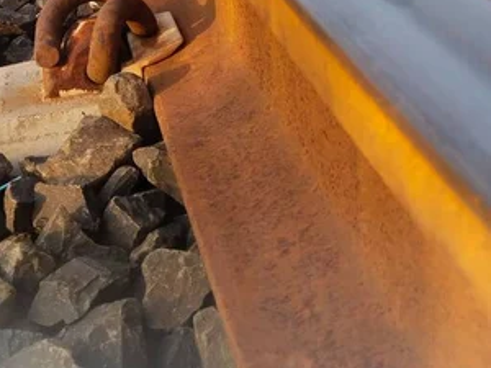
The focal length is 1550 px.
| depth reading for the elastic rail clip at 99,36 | 1.24 metres |
